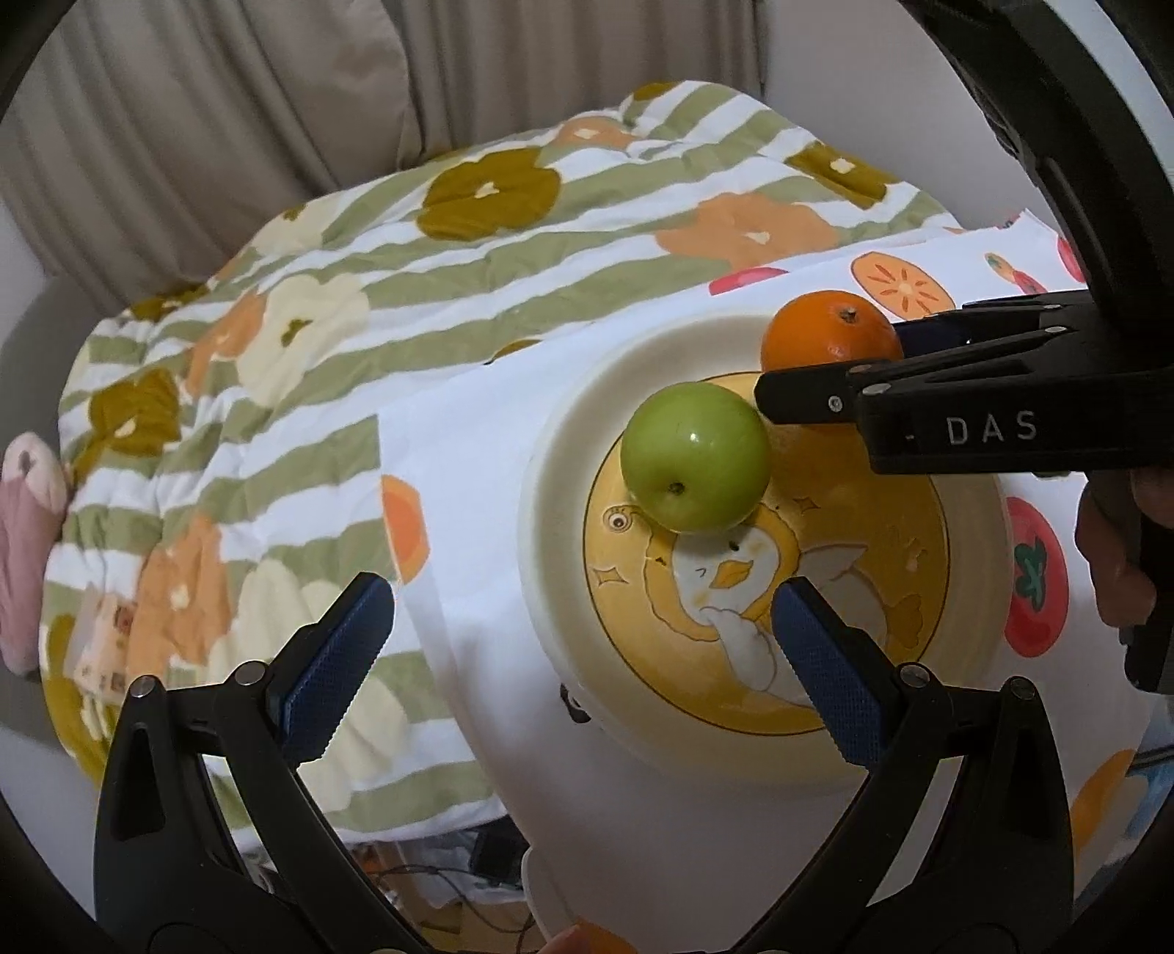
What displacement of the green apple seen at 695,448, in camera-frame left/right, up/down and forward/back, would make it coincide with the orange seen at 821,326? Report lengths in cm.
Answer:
4.6 cm to the right, 4.2 cm up and 0.3 cm back
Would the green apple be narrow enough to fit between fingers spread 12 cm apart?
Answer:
Yes
